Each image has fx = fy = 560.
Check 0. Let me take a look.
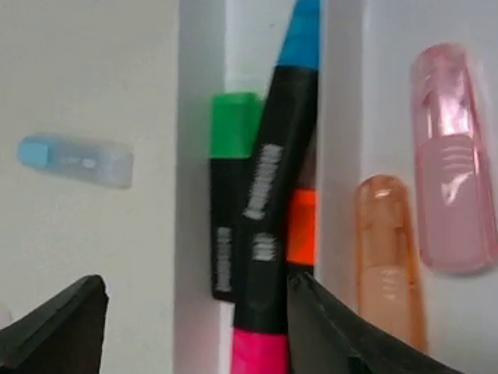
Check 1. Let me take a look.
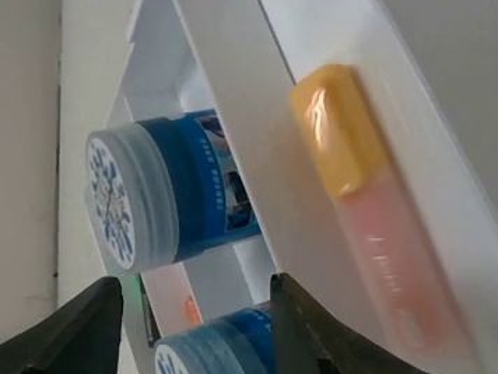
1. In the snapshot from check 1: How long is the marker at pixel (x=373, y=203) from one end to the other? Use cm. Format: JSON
{"value_cm": 10.3}
